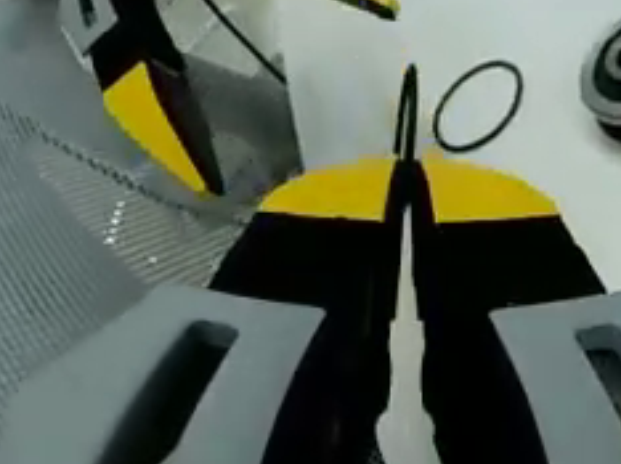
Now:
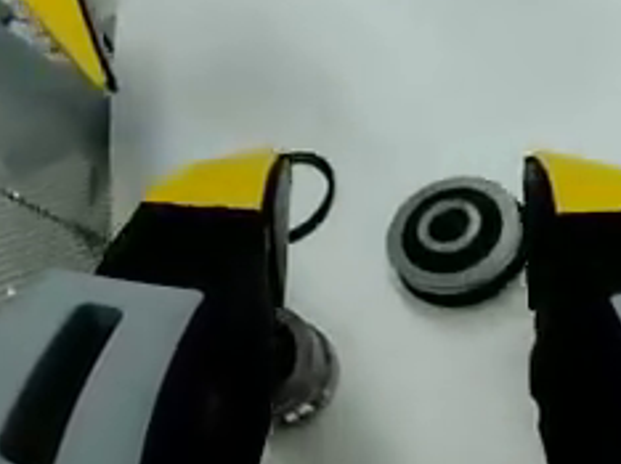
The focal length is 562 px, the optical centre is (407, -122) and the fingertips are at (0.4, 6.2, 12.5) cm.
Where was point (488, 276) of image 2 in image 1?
out of view
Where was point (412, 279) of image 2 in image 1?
[610, 117]
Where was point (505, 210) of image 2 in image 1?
out of view
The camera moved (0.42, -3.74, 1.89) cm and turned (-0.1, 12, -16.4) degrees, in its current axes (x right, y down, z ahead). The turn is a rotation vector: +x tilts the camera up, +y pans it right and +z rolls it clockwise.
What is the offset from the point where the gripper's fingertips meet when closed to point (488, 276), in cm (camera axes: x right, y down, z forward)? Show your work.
Same point in image 1: out of view, so can't triangulate
Estimated depth ≈ 12.6 cm
Right of the camera ≈ 2.3 cm
Down from the camera ≈ 11.0 cm
From the fingertips = (right, down, depth) − fingertips = (2.3, 11.0, 12.6) − (0.4, 6.2, 12.5) = (1.9, 4.8, 0.1) cm
Would the fingertips close on that exact spot? no
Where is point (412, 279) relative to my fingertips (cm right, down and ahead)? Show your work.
Same point in image 1: (610, 117)
Lens distortion: too large to triangulate
Estimated depth ≈ 13.2 cm
Right of the camera ≈ 0.2 cm
Down from the camera ≈ 11.6 cm
From the fingertips = (right, down, depth) − fingertips = (0.2, 11.6, 13.2) − (0.4, 6.2, 12.5) = (-0.2, 5.4, 0.7) cm
Would the fingertips close on that exact spot? no
